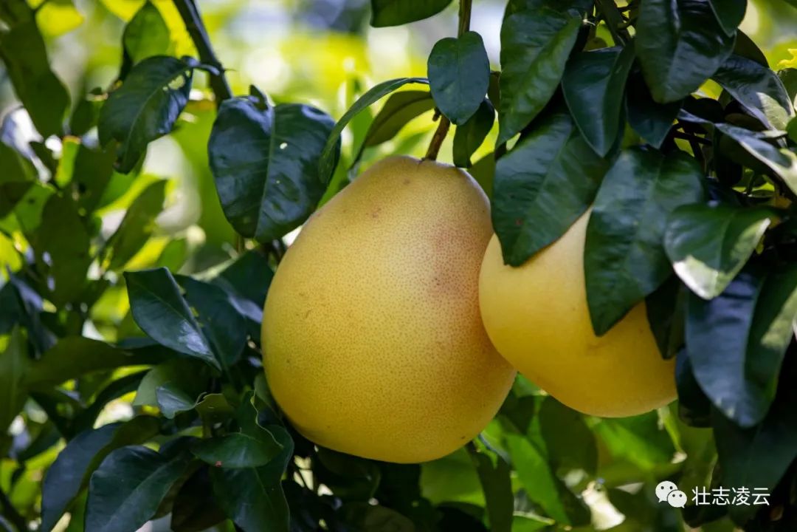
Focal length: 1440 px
> how wide would u say the yellow pomelo at pixel [387, 318] is
(Unit: centimeters)
13.5 centimeters.
> What's your best estimate of how long the green leaf at pixel [634, 229] is? (Unit: centimeters)
10.2 centimeters.
> From the camera, how far is the yellow pomelo at pixel [387, 318]? (Unit: centimeters)
87.1 centimeters.
